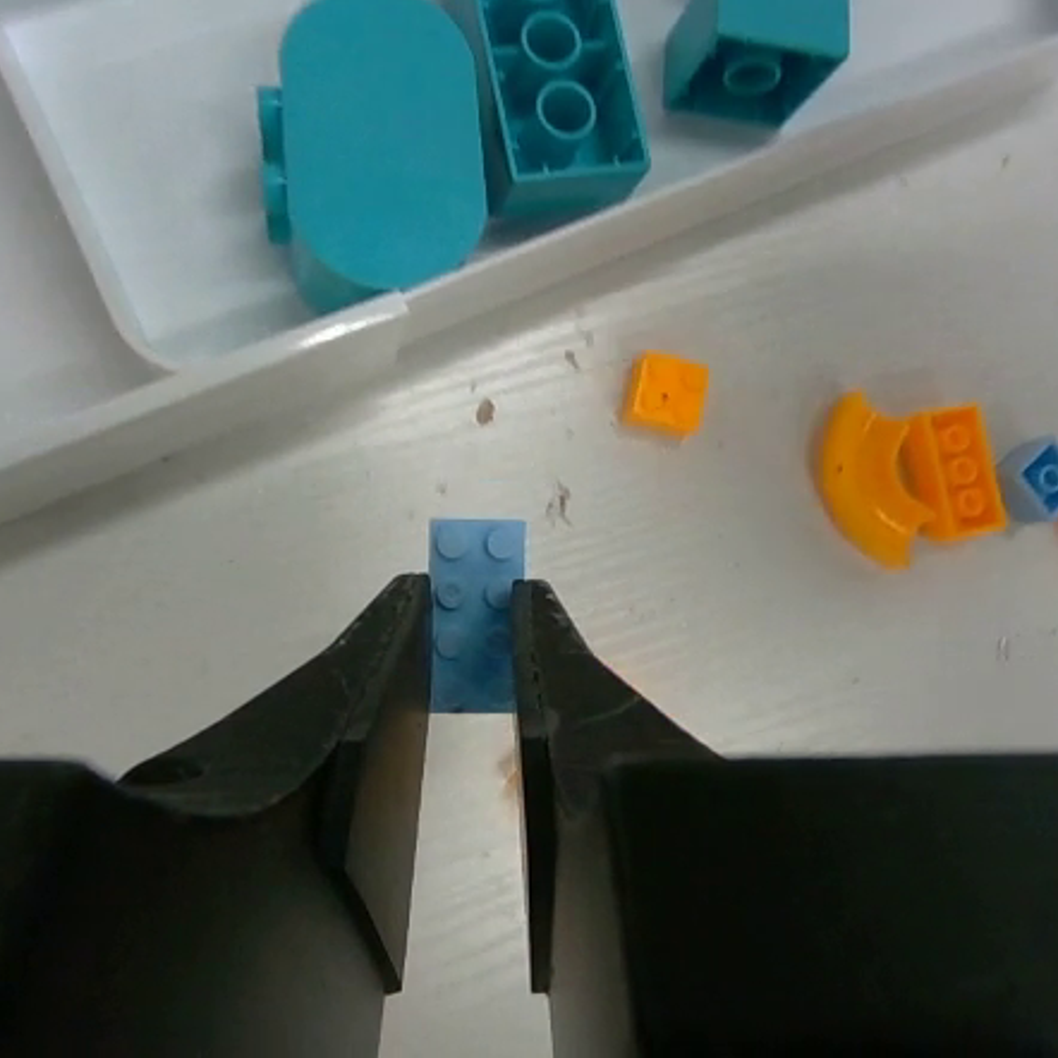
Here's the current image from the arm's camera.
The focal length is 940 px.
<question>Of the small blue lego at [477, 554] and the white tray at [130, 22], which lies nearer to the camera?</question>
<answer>small blue lego</answer>
